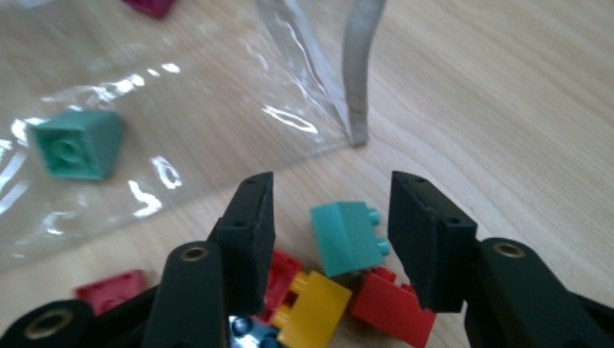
Q: Please report the distance between the lens and the spot at 462,26.
A. 4.6 in
B. 8.2 in
A: B.
Q: Estimate the depth separation of the spot at 242,147 relative to the spot at 265,186.
A. 3.7 in
B. 1.9 in
A: A.
Q: how far is the spot at 265,186 from the spot at 57,65 in real life
A. 18.1 in
B. 3.9 in
C. 8.4 in
A: C.
Q: The spot at 436,253 is how far from the camera?
A. 2.9 in
B. 1.3 in
A: A.
Q: Guess how far the spot at 57,65 is from the lens.
A. 8.5 in
B. 18.5 in
C. 12.5 in
D. 27.5 in
A: A.
